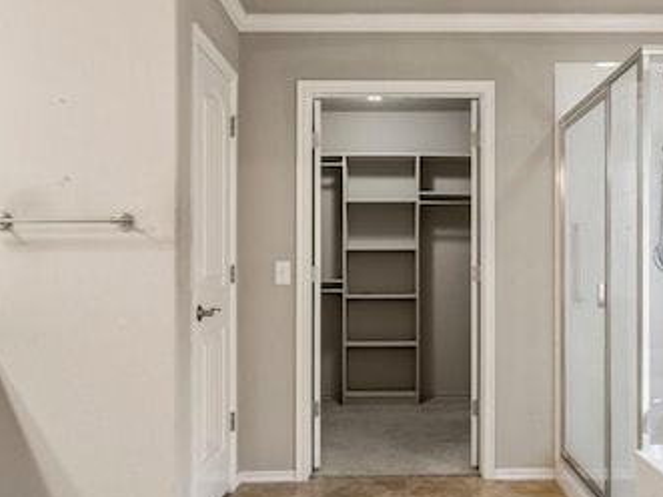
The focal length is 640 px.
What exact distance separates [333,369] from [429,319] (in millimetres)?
916

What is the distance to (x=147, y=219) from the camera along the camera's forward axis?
2.52 metres

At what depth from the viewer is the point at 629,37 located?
3232mm

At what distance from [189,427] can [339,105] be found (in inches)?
129

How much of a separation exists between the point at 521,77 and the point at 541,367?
1.54 metres

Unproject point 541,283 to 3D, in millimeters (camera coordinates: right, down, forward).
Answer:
(1115, 184, 3273)

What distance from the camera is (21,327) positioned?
8.42ft

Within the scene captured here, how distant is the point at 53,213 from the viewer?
8.42ft

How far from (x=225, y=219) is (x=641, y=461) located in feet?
7.02

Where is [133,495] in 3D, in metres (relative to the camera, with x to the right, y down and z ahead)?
(-0.73, 0.93, 2.50)

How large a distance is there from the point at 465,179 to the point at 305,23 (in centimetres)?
239

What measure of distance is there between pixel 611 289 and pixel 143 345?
6.10 feet

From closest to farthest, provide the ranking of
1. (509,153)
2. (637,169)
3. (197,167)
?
(637,169) < (197,167) < (509,153)

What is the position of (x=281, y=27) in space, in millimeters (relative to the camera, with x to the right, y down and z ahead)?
(-244, -1149, 3426)

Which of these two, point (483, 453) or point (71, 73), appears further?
point (483, 453)

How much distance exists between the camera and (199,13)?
2805mm

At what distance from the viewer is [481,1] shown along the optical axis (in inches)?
122

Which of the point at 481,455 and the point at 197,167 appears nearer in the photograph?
the point at 197,167

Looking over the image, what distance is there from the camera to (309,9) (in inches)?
130

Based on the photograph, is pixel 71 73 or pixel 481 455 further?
pixel 481 455

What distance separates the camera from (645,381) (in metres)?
2.17

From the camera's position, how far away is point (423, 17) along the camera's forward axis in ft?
10.9

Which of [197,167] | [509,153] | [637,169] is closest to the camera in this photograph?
[637,169]
